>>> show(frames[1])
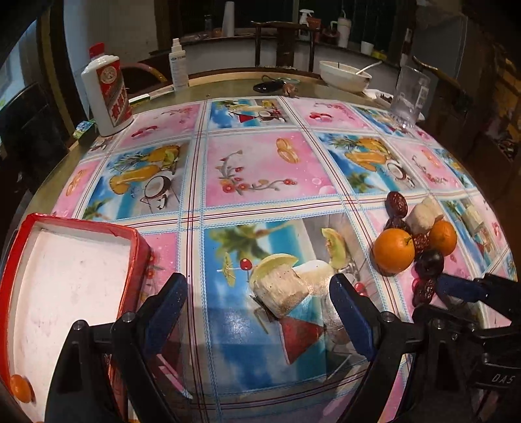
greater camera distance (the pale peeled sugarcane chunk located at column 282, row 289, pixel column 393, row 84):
pixel column 393, row 84
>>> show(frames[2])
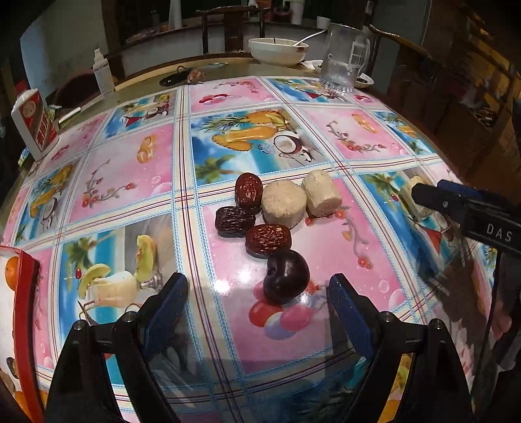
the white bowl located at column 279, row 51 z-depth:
15.3 inches
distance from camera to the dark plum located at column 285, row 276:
4.0 inches
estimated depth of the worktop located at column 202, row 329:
4.1 inches
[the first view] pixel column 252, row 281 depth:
5.3 inches
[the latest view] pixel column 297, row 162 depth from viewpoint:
7.3 inches
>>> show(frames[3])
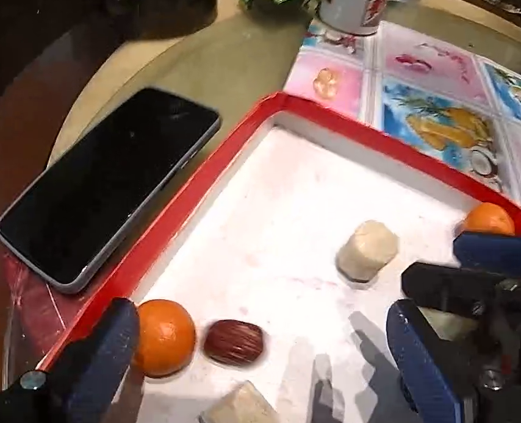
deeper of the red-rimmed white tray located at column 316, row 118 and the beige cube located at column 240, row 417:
the red-rimmed white tray
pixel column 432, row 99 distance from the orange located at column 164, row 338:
12.9 inches
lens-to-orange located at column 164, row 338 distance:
5.8 inches
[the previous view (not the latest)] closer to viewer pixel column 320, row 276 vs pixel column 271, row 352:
pixel column 271, row 352
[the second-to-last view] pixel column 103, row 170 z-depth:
6.9 inches
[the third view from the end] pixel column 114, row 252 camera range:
5.3 inches
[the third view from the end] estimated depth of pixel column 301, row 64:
40.9 inches
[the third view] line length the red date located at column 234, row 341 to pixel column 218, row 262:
2.0 inches
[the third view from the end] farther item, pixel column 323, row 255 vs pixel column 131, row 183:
pixel column 131, row 183
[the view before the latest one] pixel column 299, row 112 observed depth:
9.6 inches
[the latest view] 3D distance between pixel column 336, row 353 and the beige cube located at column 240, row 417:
2.5 inches
